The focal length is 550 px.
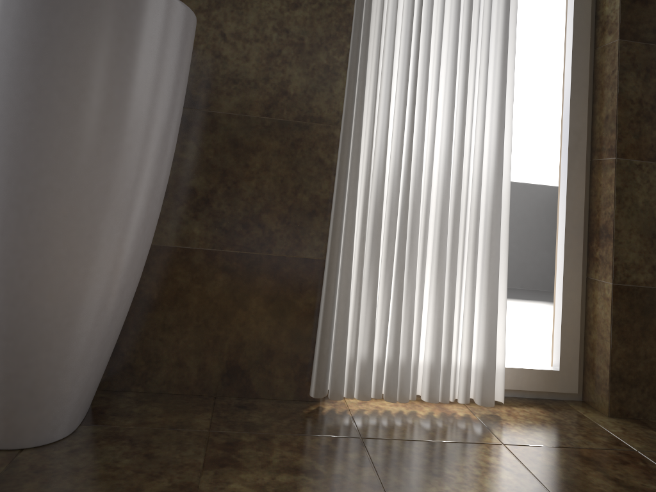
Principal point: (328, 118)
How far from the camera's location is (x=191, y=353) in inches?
54.7

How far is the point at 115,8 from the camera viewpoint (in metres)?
1.05

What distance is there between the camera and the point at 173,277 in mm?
1406

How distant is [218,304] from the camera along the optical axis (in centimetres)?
141

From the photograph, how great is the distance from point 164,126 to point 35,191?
0.27 metres

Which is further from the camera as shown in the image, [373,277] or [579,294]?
[579,294]

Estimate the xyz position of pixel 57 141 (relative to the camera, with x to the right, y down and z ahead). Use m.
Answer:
(-0.49, 0.04, 1.00)

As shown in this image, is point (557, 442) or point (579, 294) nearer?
point (557, 442)

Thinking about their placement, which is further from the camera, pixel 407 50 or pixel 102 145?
pixel 407 50

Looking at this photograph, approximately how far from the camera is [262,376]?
55.3 inches

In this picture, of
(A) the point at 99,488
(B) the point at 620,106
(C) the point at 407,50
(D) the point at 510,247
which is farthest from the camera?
(D) the point at 510,247

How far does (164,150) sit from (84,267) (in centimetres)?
27

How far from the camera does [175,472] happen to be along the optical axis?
3.30ft

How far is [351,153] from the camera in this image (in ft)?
4.80

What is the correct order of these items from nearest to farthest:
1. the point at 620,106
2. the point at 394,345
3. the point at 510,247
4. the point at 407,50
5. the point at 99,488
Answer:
the point at 99,488
the point at 394,345
the point at 407,50
the point at 620,106
the point at 510,247

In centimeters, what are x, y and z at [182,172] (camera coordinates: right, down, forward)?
(-38, 14, 144)

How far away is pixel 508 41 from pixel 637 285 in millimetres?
784

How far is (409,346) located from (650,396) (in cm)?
73

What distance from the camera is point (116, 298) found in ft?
3.63

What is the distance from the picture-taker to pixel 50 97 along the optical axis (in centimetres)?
100

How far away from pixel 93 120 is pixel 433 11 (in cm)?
98

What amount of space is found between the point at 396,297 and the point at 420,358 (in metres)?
0.19

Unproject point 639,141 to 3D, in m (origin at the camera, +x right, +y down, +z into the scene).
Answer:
(0.91, 0.07, 1.63)
